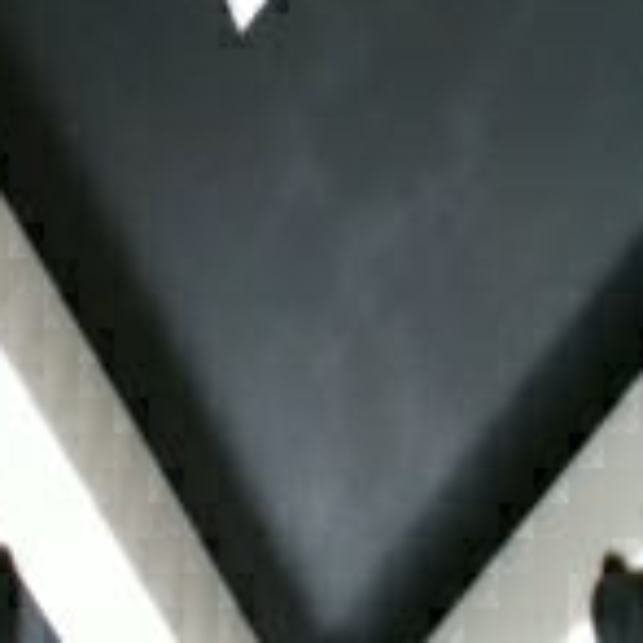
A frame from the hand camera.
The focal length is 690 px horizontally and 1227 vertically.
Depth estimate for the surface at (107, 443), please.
approx. 6.4 inches
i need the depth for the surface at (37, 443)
approx. 5.8 inches
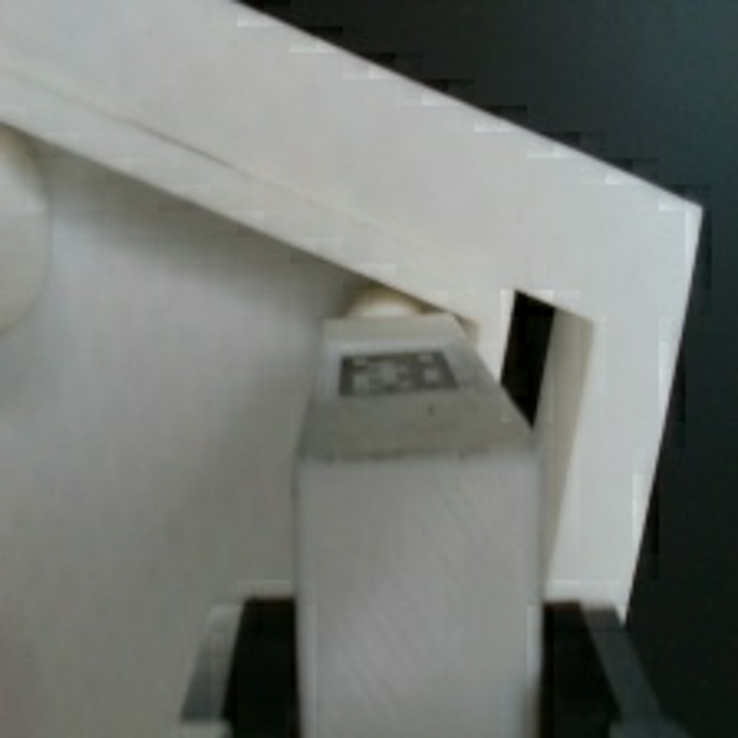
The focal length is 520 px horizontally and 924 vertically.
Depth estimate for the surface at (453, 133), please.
approx. 4.6 inches
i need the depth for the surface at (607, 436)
approx. 4.8 inches
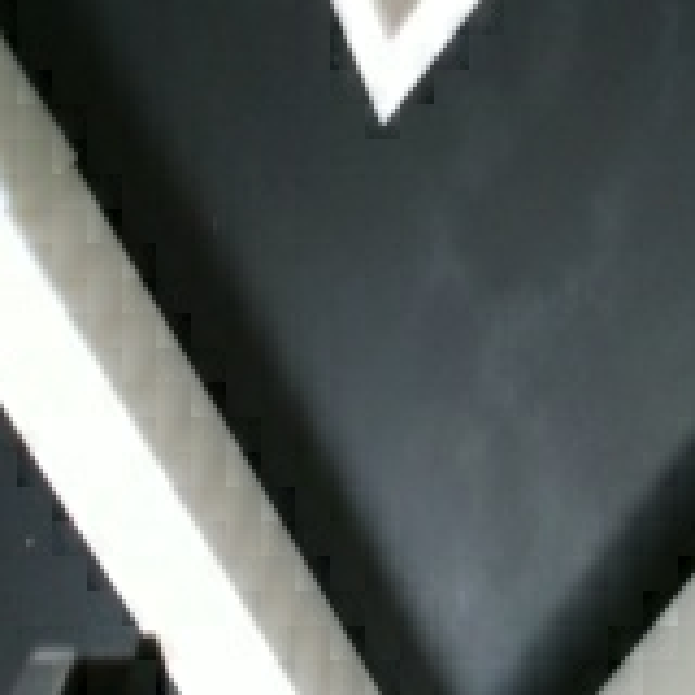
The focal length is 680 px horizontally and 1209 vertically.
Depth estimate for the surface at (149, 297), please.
approx. 6.8 inches
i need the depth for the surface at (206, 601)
approx. 6.2 inches
